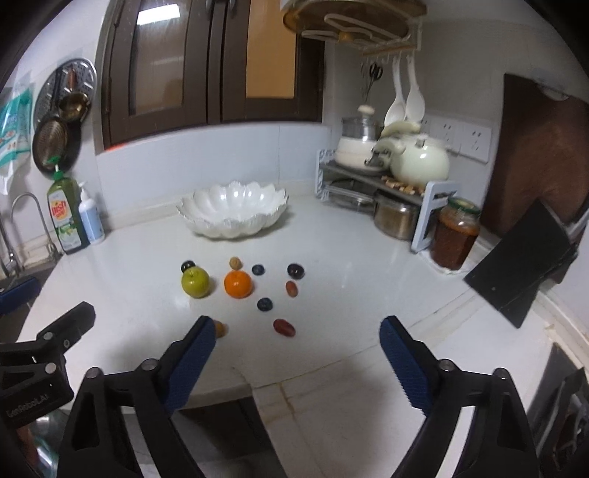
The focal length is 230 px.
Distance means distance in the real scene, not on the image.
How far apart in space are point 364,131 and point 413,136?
0.526 ft

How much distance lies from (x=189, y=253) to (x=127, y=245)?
217mm

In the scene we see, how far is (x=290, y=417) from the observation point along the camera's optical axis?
19.5cm

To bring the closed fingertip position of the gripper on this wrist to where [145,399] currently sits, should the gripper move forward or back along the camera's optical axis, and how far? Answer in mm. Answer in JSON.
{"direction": "back", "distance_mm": 81}

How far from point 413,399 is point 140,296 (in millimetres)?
422

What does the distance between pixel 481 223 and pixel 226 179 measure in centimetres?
72.9

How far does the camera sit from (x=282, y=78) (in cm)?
61.4

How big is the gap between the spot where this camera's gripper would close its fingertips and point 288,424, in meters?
0.156

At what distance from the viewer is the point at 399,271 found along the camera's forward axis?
16.69 inches

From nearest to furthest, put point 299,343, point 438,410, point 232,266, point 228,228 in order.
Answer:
point 438,410
point 299,343
point 232,266
point 228,228

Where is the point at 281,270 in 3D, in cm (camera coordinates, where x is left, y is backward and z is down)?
(3.2, -41.9, 3.3)

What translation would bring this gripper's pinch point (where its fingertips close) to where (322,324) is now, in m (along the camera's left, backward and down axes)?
(-0.034, -0.183, 0.066)

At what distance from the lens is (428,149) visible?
1.355 feet

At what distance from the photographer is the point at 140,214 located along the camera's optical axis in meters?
0.579

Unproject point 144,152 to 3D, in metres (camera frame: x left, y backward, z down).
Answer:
(0.448, -0.504, -0.294)

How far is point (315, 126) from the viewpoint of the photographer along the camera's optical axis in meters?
0.676

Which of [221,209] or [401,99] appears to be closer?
[401,99]

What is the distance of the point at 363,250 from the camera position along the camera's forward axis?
48.9cm

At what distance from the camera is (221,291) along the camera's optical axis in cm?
36.2

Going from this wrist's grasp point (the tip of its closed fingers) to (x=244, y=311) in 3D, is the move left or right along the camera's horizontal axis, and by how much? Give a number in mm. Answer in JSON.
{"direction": "left", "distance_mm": 81}

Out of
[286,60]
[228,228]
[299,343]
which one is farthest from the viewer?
[286,60]

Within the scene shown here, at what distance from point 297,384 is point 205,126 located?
2.383 feet

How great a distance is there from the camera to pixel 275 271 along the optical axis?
0.416m

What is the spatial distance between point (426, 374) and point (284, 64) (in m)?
0.876

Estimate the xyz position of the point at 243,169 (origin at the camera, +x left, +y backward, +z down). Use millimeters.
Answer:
(173, -666, -262)

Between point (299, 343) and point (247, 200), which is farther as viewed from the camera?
point (247, 200)

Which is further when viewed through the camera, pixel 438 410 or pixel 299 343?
pixel 299 343
